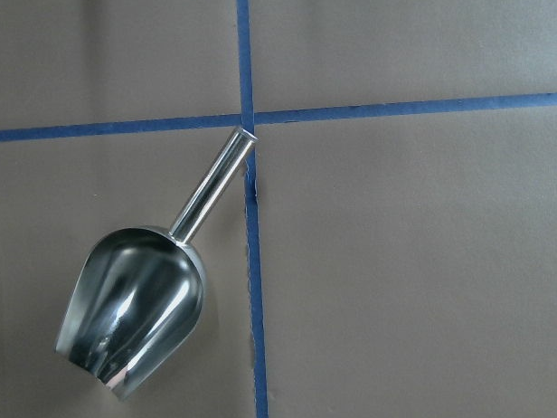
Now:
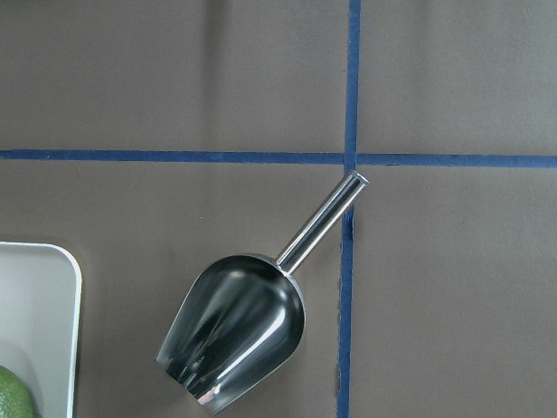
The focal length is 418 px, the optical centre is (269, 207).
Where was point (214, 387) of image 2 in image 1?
[122, 370]
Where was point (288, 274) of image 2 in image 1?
[183, 243]
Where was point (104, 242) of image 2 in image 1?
out of view
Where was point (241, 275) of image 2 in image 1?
[136, 249]
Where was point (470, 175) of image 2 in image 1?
[370, 126]
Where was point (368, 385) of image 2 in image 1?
[284, 351]
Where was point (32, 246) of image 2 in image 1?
out of view
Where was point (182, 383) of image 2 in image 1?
[89, 370]
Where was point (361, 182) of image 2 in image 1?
[248, 139]
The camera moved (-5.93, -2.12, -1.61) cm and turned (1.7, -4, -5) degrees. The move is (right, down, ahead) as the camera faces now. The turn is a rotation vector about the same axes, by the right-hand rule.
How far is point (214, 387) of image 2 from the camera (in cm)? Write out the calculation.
Match in image 1: (122, 370)
Lens distortion: small
With the camera's turn undone = (122, 370) rotated by (-1.7, 4, 5) degrees = (139, 368)
Shift in x = 139 − 214 = -75 px
Pixels from centre = 139 − 269 = -130 px
Depth = (focal length × move right − pixels from centre × move ahead) ÷ shift = (418 × (-5.93) − (-130) × (-1.61)) ÷ (-75) = (-2478.74 − 209.3) ÷ (-75) = -2688.04 ÷ (-75) = 35.8 cm
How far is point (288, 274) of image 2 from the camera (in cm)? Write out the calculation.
Match in image 1: (183, 243)
Lens distortion: small
With the camera's turn undone = (183, 243) rotated by (-1.7, 4, 5) degrees = (210, 249)
Shift in x = 210 − 288 = -78 px
Pixels from centre = 210 − 269 = -59 px
Depth = (focal length × move right − pixels from centre × move ahead) ÷ shift = (418 × (-5.93) − (-59) × (-1.61)) ÷ (-78) = (-2478.74 − 94.99) ÷ (-78) = -2573.73 ÷ (-78) = 33.0 cm
